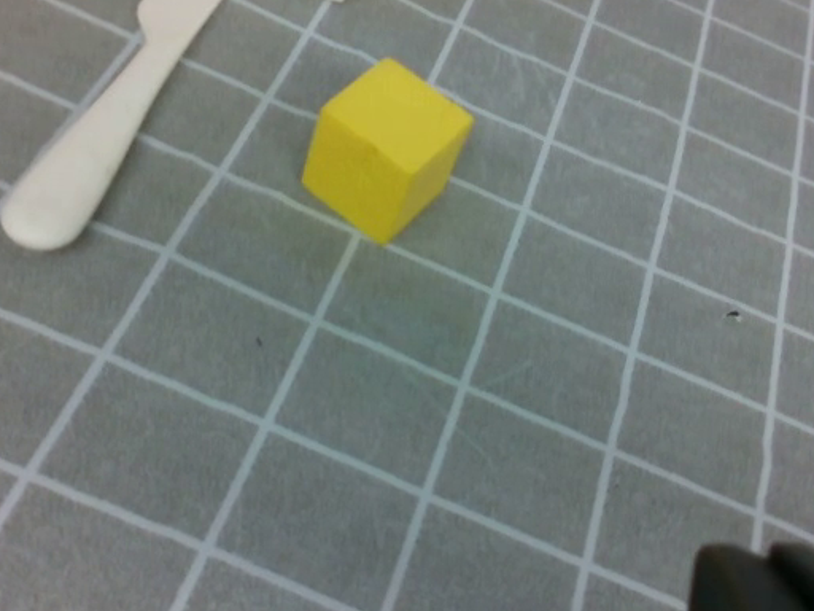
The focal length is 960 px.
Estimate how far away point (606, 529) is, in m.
0.28
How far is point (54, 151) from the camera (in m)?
0.29
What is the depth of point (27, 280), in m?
0.27
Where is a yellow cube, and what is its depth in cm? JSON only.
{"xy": [388, 148], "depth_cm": 28.6}
